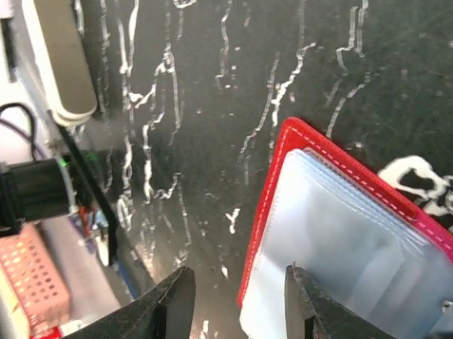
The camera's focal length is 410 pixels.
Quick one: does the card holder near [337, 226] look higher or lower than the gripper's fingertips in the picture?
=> In the picture, the card holder near [337, 226] appears higher than the gripper's fingertips.
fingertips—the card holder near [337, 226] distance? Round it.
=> The gap is 0.04 metres.
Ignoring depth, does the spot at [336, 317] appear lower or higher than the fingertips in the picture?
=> The spot at [336, 317] is lower in the picture.
